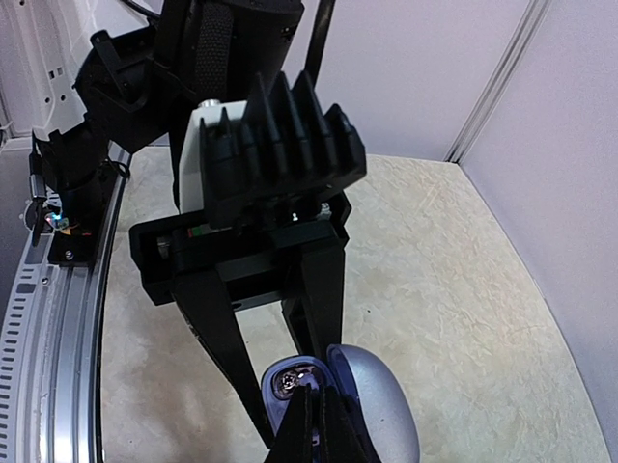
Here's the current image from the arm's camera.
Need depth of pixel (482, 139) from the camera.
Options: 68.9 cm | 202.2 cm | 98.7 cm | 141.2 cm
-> 68.9 cm
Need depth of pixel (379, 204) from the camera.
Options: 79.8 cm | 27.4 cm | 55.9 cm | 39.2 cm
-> 55.9 cm
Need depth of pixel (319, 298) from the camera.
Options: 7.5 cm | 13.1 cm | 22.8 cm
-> 13.1 cm
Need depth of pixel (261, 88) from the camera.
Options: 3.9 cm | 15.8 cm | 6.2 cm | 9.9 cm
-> 6.2 cm
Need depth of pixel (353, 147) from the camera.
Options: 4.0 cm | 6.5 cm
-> 6.5 cm
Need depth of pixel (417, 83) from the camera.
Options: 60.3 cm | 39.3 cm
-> 60.3 cm
